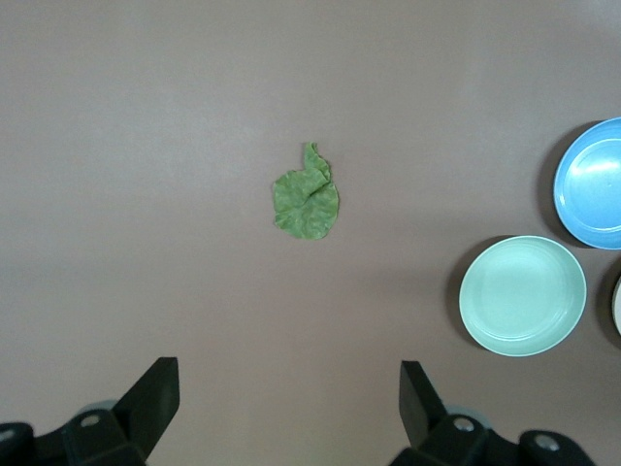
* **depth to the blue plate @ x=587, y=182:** 57.6 cm
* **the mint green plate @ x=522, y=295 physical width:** 19.1 cm
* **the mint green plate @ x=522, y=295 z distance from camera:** 60.4 cm
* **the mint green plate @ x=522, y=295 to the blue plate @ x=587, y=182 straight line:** 20.1 cm
